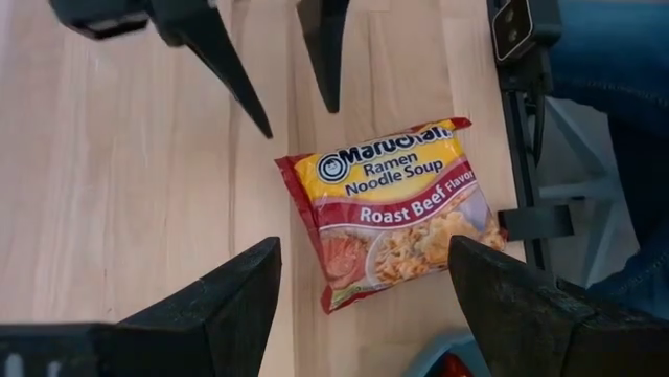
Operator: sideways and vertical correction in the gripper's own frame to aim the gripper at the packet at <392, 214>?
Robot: 1.0 in to the right, 1.4 in down
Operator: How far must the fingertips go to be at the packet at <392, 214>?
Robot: 4.8 in
